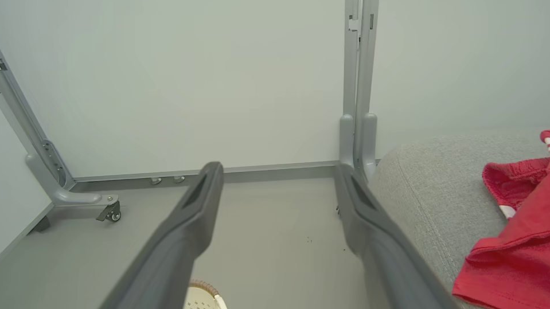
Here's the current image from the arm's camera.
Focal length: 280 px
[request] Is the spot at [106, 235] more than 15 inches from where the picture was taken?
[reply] yes
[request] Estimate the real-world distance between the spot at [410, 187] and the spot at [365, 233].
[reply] around 14.0 inches
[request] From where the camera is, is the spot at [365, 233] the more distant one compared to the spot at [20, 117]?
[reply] no
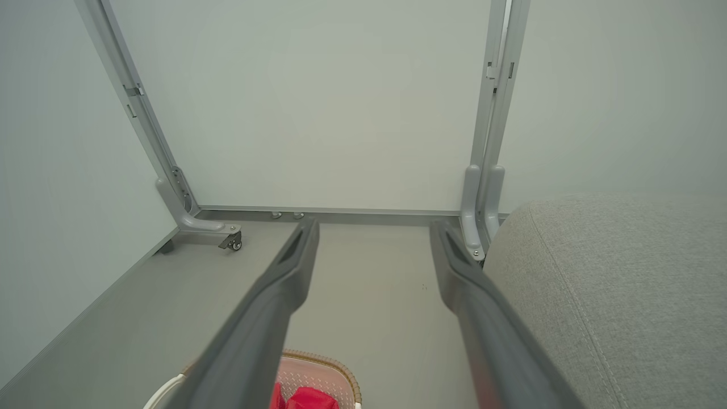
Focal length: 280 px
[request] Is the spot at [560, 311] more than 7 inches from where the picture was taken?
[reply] yes
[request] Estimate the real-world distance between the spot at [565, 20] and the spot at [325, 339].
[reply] around 34.5 inches
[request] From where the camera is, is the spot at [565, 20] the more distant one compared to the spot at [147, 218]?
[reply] no
